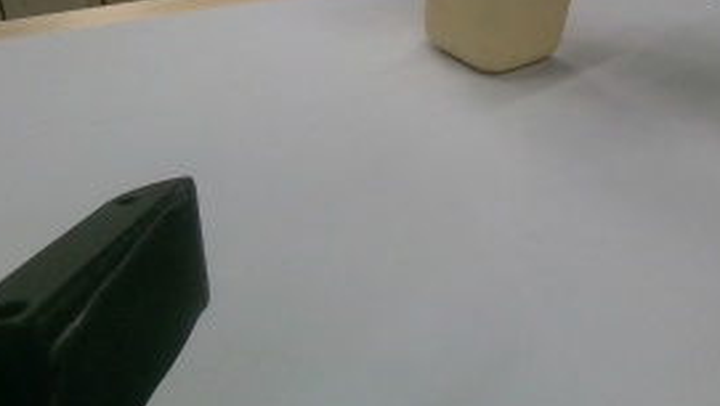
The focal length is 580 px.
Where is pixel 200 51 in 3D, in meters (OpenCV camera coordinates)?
(-0.107, -0.103, 0.398)

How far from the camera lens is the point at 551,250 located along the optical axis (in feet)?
0.828

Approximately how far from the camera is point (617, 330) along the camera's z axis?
0.219 meters

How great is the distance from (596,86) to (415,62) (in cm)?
12.7

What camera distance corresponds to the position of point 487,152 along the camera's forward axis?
31.3 centimetres

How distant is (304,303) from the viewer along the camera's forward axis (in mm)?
228

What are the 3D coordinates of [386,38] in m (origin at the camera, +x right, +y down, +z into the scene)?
(0.021, -0.125, 0.430)

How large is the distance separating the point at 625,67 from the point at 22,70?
405 mm

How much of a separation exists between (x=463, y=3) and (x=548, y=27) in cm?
6.6

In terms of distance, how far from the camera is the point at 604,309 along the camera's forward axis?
22.7 centimetres

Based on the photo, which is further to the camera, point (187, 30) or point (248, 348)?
point (187, 30)

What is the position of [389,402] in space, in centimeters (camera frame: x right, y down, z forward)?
(1.0, 6.6, 19.6)

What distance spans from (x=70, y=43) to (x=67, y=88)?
64 millimetres

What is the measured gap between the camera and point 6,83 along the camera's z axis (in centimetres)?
35.5

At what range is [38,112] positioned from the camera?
13.02 inches

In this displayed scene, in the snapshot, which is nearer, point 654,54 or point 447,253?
point 447,253

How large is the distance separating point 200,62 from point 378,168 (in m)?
0.162

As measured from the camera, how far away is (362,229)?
26.2cm

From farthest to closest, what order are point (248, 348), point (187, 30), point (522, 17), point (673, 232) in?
point (187, 30) > point (522, 17) > point (673, 232) > point (248, 348)

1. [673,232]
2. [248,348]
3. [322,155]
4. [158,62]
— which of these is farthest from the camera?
[158,62]

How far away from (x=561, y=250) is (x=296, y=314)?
4.68 inches

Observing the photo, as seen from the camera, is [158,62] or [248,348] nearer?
[248,348]

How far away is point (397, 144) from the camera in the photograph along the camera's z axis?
1.038 ft
